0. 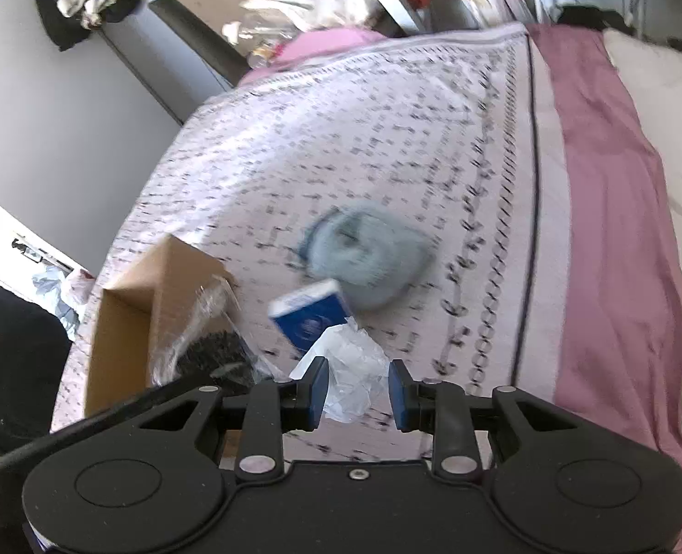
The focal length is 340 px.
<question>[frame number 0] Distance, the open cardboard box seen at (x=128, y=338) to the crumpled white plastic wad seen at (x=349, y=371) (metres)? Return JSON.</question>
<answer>{"answer_m": 0.352}</answer>
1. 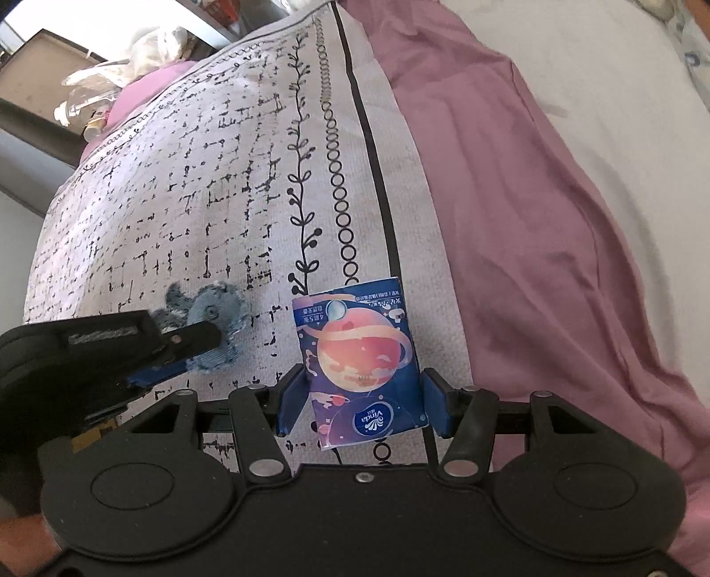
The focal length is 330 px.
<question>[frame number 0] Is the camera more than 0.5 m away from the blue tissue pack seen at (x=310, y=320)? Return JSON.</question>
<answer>{"answer": false}</answer>
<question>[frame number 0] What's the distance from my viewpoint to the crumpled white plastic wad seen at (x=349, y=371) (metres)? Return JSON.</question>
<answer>{"answer_m": 0.133}</answer>
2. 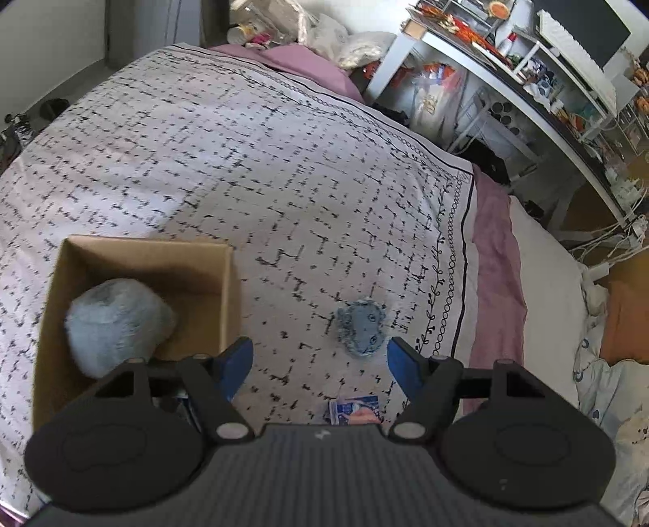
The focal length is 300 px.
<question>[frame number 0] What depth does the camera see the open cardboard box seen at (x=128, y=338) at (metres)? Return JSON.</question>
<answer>{"answer_m": 0.361}</answer>
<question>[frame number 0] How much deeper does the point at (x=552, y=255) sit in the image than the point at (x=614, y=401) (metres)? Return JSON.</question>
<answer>{"answer_m": 0.086}</answer>
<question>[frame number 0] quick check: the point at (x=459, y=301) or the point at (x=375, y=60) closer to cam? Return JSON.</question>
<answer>{"answer": "point at (x=459, y=301)"}</answer>
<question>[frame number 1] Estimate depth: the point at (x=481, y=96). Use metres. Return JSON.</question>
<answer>{"answer_m": 0.196}</answer>
